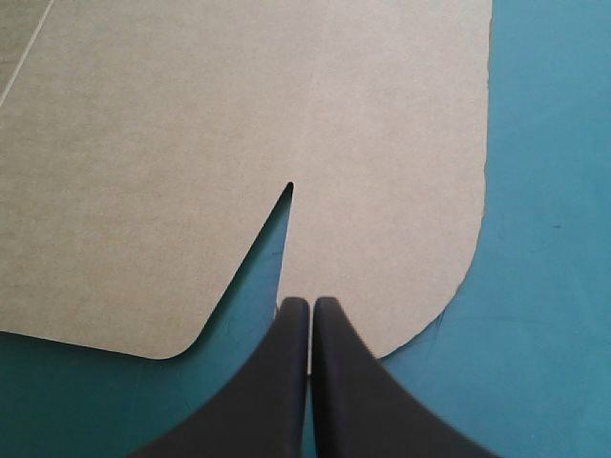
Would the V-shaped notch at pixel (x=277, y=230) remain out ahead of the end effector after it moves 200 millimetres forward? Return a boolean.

False

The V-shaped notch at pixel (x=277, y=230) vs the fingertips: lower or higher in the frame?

Higher

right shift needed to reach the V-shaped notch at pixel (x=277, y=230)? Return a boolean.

False

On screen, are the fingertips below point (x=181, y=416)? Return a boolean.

False

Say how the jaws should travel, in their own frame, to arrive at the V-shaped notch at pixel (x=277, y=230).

Left by 16 millimetres, down by 23 millimetres, forward by 118 millimetres

